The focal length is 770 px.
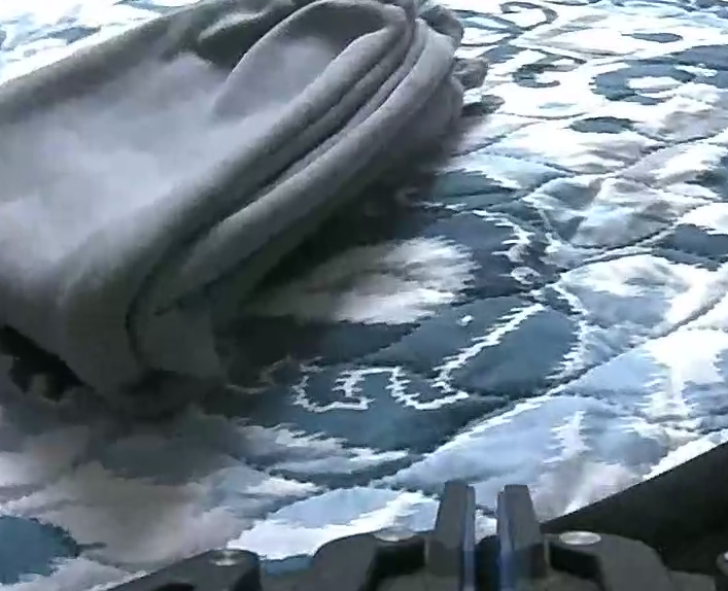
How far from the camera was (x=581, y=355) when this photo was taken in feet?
0.790

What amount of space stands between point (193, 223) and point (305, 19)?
6.08 inches

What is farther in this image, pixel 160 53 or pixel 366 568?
pixel 160 53

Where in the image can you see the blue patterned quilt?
[581, 300]

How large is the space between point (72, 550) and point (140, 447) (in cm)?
3.9

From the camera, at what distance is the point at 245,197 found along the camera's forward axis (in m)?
0.242

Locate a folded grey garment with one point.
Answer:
(191,166)

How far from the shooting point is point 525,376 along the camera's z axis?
235 mm

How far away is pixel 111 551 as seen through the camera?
19.4 cm

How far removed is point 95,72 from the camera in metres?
0.327

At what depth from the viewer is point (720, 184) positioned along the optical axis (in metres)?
0.314

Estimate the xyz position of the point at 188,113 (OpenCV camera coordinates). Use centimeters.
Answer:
(-7.6, -7.7, 31.7)

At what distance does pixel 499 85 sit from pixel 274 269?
0.173m

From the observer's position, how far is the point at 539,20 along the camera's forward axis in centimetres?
45.0

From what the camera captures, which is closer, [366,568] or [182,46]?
[366,568]

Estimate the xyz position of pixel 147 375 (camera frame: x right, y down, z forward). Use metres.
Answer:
(-0.065, 0.023, 0.221)

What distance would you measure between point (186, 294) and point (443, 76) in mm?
163

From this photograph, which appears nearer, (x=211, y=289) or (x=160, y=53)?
(x=211, y=289)

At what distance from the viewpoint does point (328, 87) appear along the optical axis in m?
0.282
